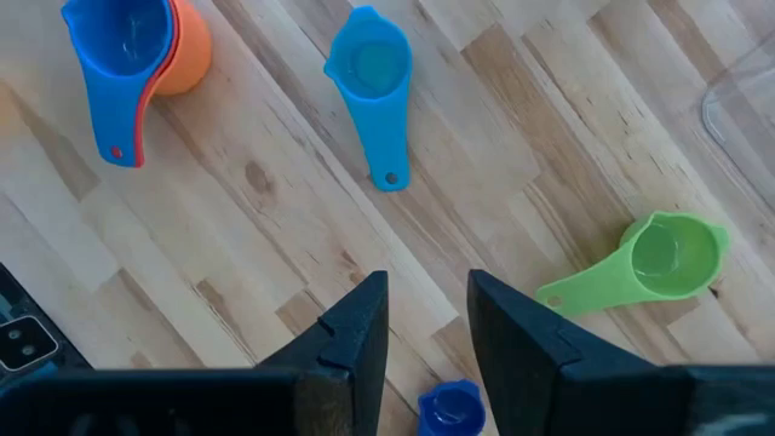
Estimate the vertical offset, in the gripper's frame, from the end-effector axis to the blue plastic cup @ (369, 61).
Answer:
up by 2.5 inches
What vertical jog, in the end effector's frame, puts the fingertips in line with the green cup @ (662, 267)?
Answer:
down by 3.6 inches
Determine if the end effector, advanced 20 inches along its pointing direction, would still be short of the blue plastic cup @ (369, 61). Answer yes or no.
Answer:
no
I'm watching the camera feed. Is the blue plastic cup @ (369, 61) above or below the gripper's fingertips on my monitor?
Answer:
above
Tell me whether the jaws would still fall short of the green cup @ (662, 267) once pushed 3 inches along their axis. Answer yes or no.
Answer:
yes
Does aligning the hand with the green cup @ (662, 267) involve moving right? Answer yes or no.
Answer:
yes
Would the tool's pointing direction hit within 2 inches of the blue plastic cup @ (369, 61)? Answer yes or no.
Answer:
no
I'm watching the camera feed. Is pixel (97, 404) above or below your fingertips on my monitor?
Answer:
below
